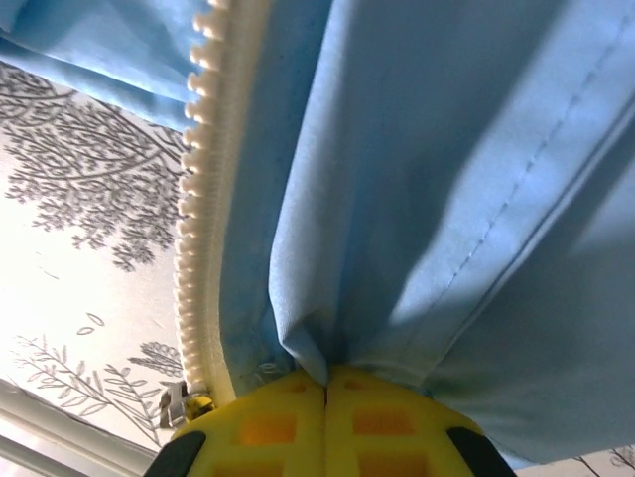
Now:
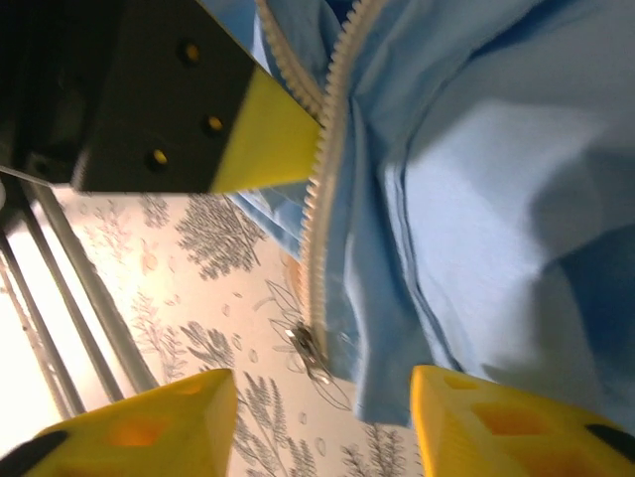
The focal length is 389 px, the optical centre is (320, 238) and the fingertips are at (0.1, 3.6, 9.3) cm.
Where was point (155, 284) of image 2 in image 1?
[30, 311]
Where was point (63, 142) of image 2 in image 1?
out of view
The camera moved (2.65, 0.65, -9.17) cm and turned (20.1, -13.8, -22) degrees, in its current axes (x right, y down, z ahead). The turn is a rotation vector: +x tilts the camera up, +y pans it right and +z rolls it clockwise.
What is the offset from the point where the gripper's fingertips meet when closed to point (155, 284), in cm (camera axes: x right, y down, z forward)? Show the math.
Same point in image 1: (30, 311)
Lens distortion: small
With the camera's turn undone = (30, 311) rotated by (-20.1, 13.8, 22) degrees = (109, 346)
Disparity in y = 346 - 284 = 62 px
Pixels from centre = 346 - 238 = 108 px
Depth = (focal length · move down - pixels from centre · move ahead) / disparity = (389 · 0.65 - 108 · (-9.17)) / 62 = (252.85 - (-990.36)) / 62 = 1243.21 / 62 = 20.1 cm
Right of the camera = (x - centre x) · depth / focal length = (155 - 320) · 20.1 / 389 = -8.5 cm
Down from the camera = (y - centre y) · depth / focal length = (284 - 238) · 20.1 / 389 = 2.4 cm
Offset = (right, down, depth) - fingertips = (-8.5, 2.4, 20.1) - (0.1, 3.6, 9.3) = (-8.6, -1.2, 10.8) cm
Between the fingers? no
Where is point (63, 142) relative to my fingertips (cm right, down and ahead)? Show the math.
Same point in image 1: out of view, so can't triangulate
Estimated depth ≈ 9.8 cm
Right of the camera = (x - centre x) · depth / focal length = (63 - 320) · 9.8 / 389 = -6.5 cm
Down from the camera = (y - centre y) · depth / focal length = (142 - 238) · 9.8 / 389 = -2.4 cm
Offset = (right, down, depth) - fingertips = (-6.5, -2.4, 9.8) - (0.1, 3.6, 9.3) = (-6.6, -6.0, 0.5) cm
Between the fingers? no
